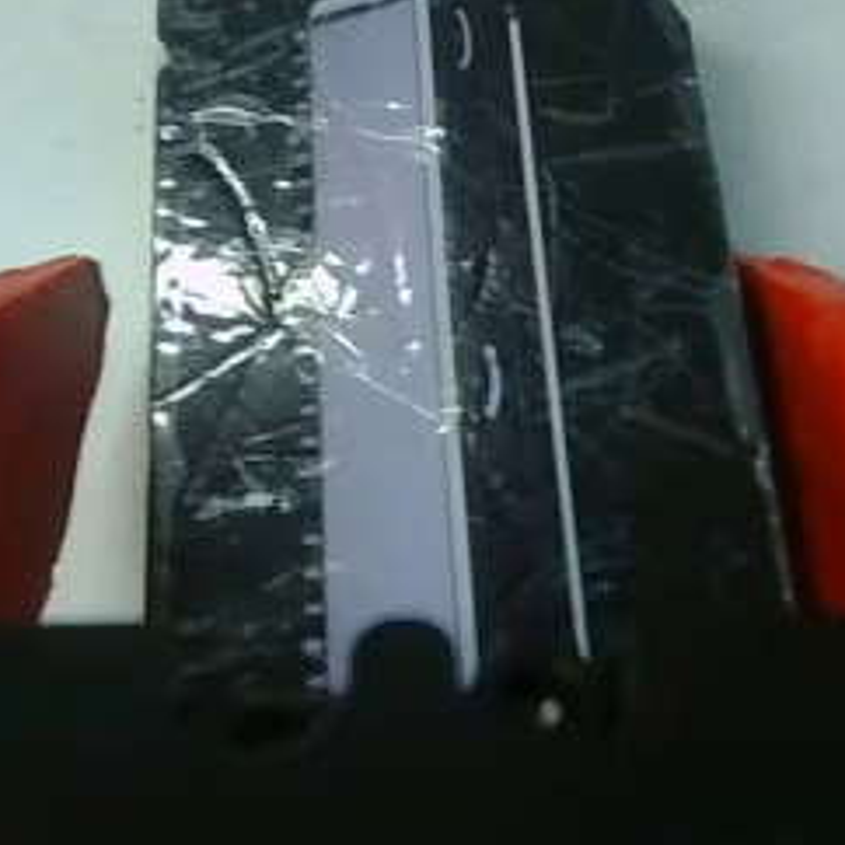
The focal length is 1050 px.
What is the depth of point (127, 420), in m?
0.150
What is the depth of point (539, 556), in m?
0.097
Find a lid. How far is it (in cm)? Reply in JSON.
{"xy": [417, 263], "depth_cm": 10.8}
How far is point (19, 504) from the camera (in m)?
0.101
